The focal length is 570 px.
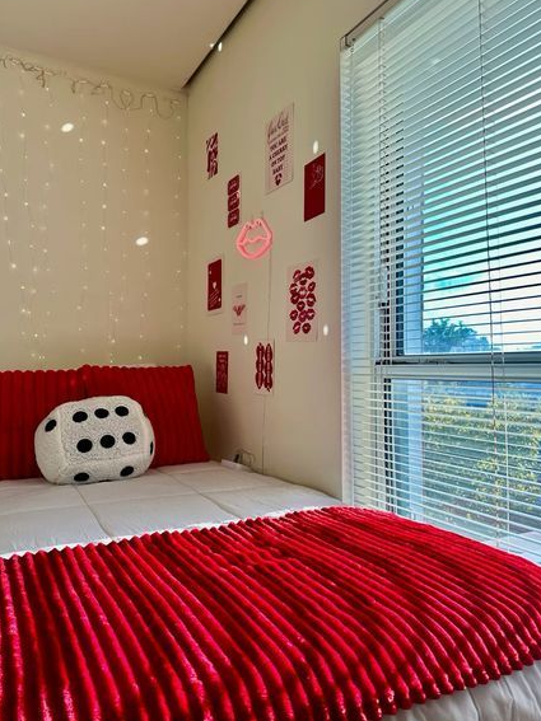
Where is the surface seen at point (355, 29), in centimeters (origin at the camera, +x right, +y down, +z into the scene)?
(24, -95, 161)

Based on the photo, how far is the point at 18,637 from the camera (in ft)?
2.41

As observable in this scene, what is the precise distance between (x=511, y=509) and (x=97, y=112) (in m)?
2.48

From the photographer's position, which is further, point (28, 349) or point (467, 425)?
point (28, 349)

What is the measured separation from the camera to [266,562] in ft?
3.34

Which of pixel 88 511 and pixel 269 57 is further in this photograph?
pixel 269 57

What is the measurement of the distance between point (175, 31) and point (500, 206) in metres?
1.81

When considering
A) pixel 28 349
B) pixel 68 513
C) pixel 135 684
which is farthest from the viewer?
pixel 28 349

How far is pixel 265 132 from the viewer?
6.95 feet

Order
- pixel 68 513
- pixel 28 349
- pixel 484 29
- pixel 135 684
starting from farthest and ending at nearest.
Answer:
1. pixel 28 349
2. pixel 68 513
3. pixel 484 29
4. pixel 135 684

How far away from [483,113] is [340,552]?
98 centimetres

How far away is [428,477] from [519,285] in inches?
21.8

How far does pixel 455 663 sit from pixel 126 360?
2.22m

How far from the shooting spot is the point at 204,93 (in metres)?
2.68

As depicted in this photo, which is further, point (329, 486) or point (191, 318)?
point (191, 318)

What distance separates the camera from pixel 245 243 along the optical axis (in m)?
2.27

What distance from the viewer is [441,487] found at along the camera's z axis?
4.69ft

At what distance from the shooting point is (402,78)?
4.88 ft

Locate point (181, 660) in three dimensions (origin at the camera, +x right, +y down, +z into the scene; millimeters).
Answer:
(-105, 354, 681)

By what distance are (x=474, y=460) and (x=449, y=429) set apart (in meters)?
0.11

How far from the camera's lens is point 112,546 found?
1127 mm

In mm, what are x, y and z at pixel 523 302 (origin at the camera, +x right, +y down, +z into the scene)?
(526, -122, 1170)

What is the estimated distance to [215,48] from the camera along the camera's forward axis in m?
2.54
